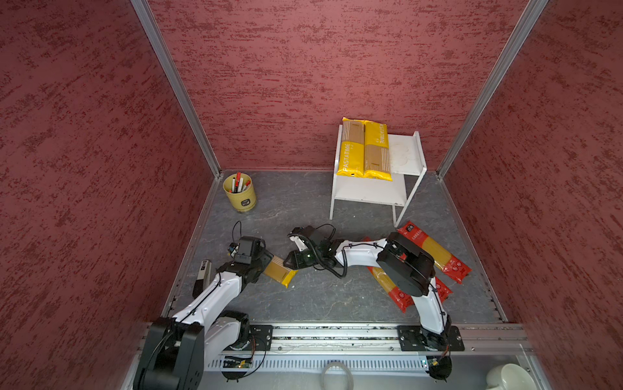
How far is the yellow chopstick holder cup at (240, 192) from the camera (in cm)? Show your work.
Actual size ≈ 17.1 cm
Endpoints: (234, 172), (246, 211)
Size in pixels = √((246 - 234)² + (211 - 172)²) = 41 px
Focal length ≈ 230 px
Depth = focal length · actual size / size in pixels = 230 · 17.1 / 41 = 95.9 cm
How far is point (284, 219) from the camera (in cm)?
104.7
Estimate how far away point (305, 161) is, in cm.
122.2
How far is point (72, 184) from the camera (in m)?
0.533
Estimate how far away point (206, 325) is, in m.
0.467
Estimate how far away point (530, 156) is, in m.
0.753
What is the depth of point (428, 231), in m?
1.017
